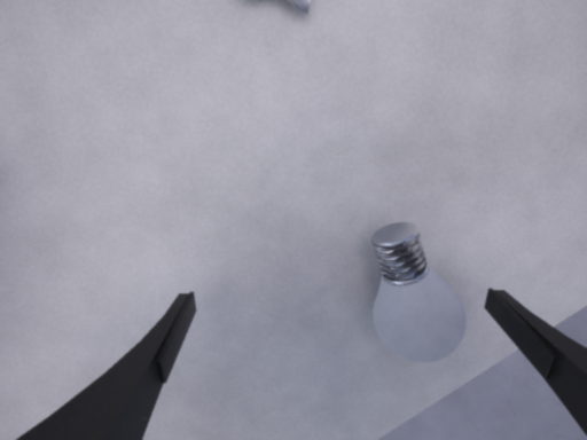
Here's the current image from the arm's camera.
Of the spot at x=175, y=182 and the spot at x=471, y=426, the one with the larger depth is the spot at x=471, y=426.
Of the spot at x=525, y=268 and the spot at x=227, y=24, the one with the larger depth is the spot at x=525, y=268.
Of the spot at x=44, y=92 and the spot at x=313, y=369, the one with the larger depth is the spot at x=313, y=369.
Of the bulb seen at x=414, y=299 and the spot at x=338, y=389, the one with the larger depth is the spot at x=338, y=389.
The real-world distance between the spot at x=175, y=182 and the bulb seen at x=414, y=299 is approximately 8 cm.
